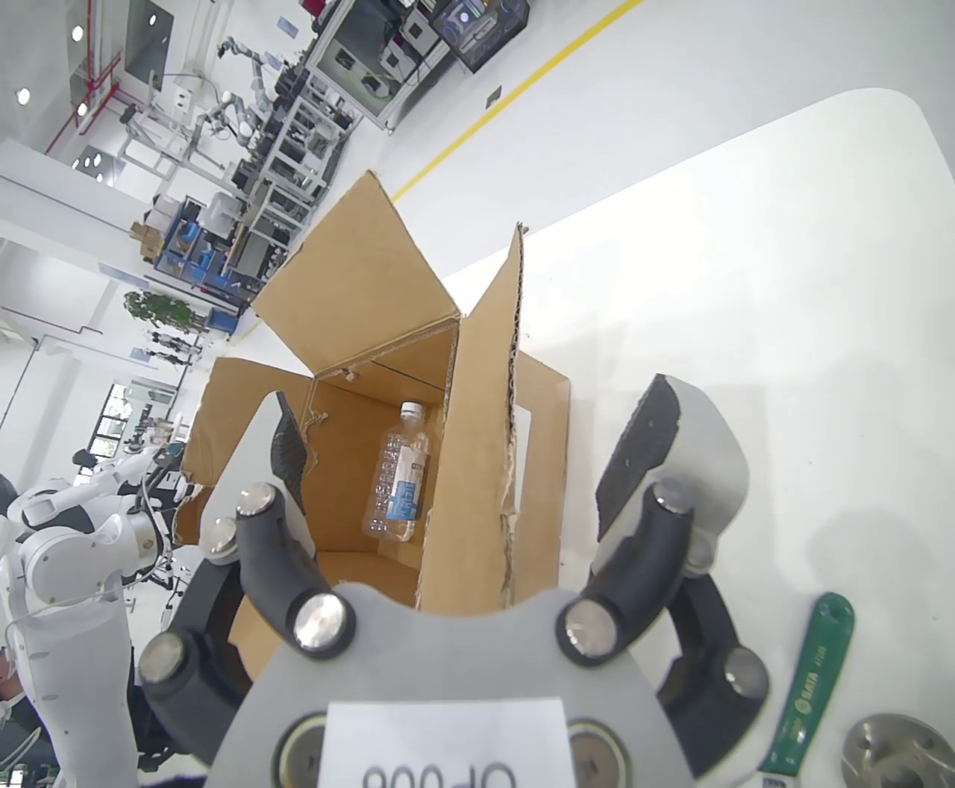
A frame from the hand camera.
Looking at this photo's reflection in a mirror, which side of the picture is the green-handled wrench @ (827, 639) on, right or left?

Left

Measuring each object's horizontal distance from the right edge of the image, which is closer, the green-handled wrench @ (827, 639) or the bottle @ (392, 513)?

The green-handled wrench

